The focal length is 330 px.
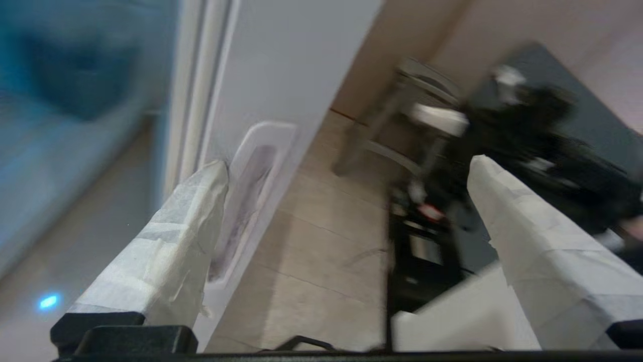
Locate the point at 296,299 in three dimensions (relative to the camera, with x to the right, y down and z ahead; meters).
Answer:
(-0.112, 0.499, 1.426)

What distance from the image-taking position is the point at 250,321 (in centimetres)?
128.3

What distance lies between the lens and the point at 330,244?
1707mm

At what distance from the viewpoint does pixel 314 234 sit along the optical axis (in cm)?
169.8

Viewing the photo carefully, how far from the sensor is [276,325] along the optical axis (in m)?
1.319

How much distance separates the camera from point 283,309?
1.376 meters

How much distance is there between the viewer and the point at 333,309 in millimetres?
1480

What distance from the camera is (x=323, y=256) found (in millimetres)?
1642

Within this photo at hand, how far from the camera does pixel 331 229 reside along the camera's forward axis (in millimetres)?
1755

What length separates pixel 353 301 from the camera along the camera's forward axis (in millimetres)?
1547

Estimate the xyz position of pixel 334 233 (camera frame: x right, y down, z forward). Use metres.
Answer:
(0.066, 0.256, 1.747)
